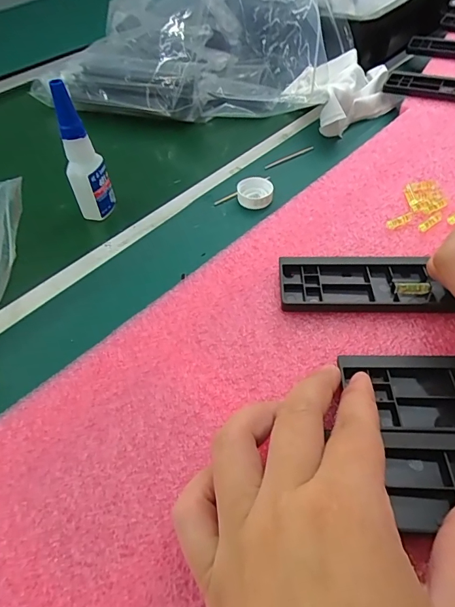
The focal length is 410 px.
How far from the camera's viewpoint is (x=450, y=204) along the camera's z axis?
12.18 inches

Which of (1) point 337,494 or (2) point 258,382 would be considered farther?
(2) point 258,382

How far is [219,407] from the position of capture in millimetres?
212

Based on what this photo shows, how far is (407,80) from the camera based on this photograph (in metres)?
0.443

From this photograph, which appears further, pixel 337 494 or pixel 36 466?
pixel 36 466

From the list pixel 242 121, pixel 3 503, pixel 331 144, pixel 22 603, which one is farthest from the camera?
pixel 242 121

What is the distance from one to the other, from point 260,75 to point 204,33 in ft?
0.280

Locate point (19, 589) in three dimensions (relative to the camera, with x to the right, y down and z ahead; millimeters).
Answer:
(-83, 114, 164)

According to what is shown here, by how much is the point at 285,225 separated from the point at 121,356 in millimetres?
153

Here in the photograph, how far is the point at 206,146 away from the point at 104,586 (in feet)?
1.530

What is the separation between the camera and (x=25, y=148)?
50.7 centimetres

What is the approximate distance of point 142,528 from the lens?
0.580 ft

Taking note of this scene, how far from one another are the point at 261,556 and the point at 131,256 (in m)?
0.233

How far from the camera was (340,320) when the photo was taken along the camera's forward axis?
0.245m

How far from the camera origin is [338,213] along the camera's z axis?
312mm

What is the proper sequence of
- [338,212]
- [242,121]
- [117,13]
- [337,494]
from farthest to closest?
[117,13] → [242,121] → [338,212] → [337,494]

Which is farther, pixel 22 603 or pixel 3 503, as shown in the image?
pixel 3 503

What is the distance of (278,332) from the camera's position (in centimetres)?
24.2

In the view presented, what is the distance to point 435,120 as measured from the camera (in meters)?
0.397

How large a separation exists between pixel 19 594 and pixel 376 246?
273 mm

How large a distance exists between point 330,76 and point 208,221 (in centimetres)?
26.0

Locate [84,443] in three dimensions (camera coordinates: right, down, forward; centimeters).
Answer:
(-7.1, 6.9, 20.3)

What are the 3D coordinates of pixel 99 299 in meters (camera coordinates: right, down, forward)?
(-0.090, -0.003, 0.291)
